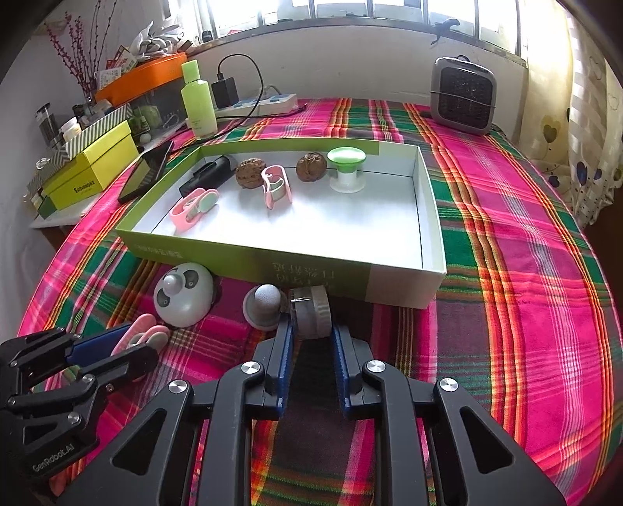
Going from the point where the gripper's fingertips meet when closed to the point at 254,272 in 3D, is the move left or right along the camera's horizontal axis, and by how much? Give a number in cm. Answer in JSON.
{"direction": "left", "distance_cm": 3.3}

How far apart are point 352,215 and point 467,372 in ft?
0.455

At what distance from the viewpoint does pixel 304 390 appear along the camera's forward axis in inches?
4.27

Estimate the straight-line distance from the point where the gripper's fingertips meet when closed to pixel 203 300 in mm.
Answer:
68

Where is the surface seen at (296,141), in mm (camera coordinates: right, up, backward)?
(-12, 117, -215)

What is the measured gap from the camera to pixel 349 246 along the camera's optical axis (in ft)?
0.535

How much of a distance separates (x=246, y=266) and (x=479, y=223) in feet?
0.612

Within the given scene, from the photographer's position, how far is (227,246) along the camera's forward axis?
12.6 cm

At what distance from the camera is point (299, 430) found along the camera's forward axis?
9.5 cm

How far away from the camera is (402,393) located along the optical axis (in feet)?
0.212

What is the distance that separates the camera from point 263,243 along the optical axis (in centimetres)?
17.4

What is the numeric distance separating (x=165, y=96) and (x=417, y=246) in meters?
0.687

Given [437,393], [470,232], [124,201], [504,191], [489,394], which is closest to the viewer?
[437,393]

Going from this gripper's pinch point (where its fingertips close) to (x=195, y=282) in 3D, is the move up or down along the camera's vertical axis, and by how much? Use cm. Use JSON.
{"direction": "up", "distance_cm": 2.3}

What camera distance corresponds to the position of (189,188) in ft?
0.680

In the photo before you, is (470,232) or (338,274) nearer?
(338,274)

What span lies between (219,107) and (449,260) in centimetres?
53.0

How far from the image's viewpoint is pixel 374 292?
0.410ft

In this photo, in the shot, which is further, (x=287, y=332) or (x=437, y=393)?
(x=287, y=332)

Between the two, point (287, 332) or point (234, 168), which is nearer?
point (287, 332)

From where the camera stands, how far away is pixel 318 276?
125 millimetres

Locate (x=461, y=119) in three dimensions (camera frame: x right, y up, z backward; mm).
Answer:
(257, 240, -290)

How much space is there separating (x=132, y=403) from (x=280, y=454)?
0.101m

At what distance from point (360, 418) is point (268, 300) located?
7.1cm

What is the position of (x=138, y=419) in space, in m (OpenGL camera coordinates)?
(-0.052, -0.048, -0.046)

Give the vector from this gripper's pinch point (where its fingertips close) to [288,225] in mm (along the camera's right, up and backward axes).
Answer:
(-17, 64, -54)

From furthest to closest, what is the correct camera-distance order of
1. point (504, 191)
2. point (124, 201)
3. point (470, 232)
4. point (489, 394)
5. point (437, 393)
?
point (124, 201) > point (504, 191) > point (470, 232) > point (489, 394) > point (437, 393)
